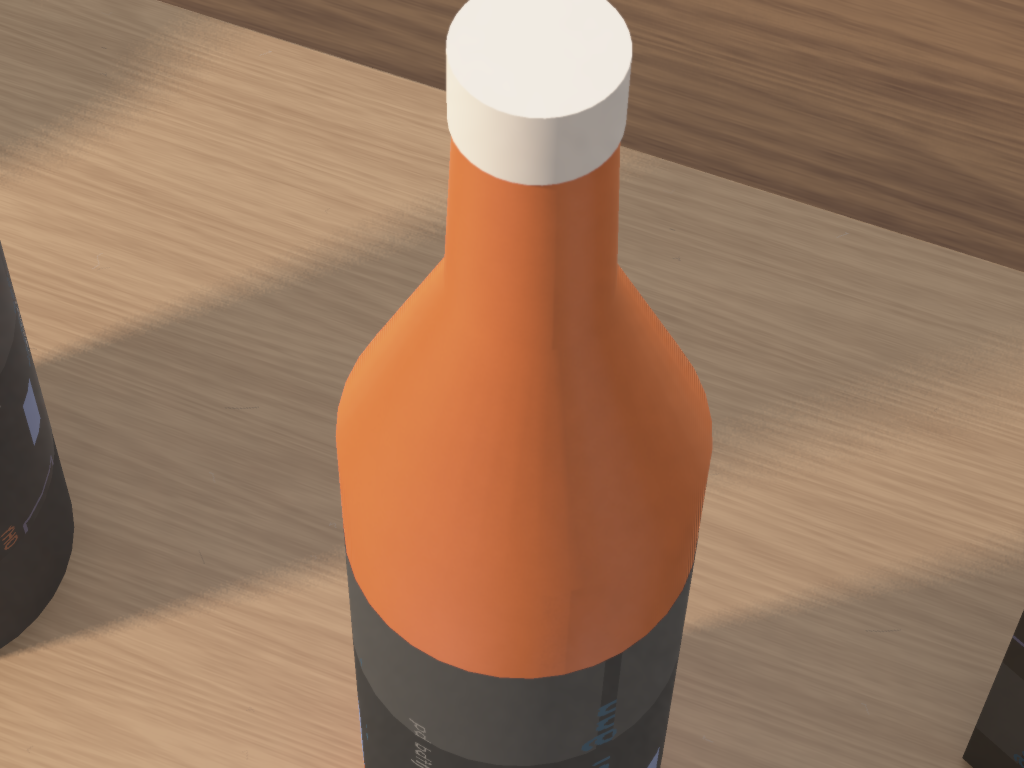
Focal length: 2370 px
What is the true 3D distance from the bottle located at <523, 435> to the point at <110, 184>? Reply in plain English.
Answer:
Somewhere around 0.343 m.
Please give distance of the point at <803, 478> from the point at <592, 514>. Reply in plain English.
Answer:
About 0.251 m, straight-line.
Depth estimate for the bottle located at <523, 435>, please. Reply in plain English.
Answer:
Somewhere near 0.437 m.
